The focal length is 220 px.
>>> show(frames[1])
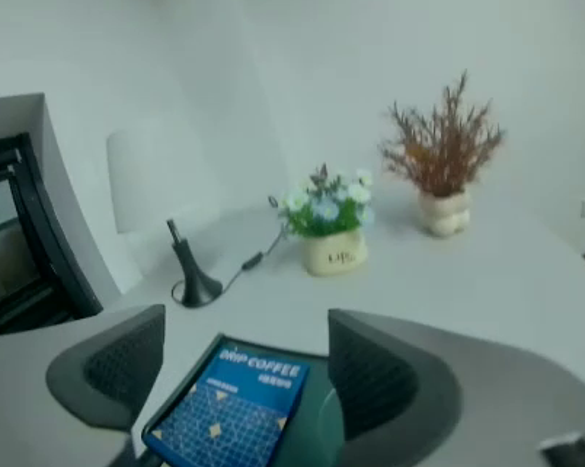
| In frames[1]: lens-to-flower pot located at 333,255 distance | 15.8 inches |
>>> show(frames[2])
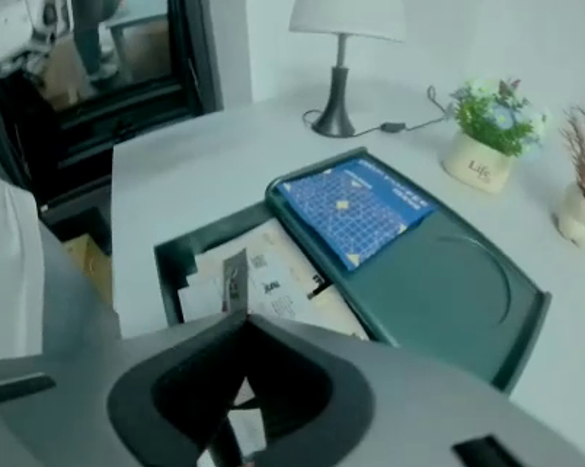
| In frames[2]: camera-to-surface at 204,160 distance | 14.4 inches |
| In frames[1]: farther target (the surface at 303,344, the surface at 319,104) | the surface at 319,104 |
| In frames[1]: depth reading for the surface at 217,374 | 7.4 inches |
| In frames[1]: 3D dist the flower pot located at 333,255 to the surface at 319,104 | 31.0 inches |
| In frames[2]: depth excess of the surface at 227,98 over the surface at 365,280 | 22.2 inches |
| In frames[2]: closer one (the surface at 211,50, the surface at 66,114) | the surface at 211,50 |
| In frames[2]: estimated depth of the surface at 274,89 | 23.4 inches |
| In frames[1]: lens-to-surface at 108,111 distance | 18.0 inches |
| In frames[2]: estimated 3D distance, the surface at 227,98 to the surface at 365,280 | 33.1 inches |
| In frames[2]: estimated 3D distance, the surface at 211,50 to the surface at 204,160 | 23.4 inches |
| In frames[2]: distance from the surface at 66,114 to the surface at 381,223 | 69.3 inches |
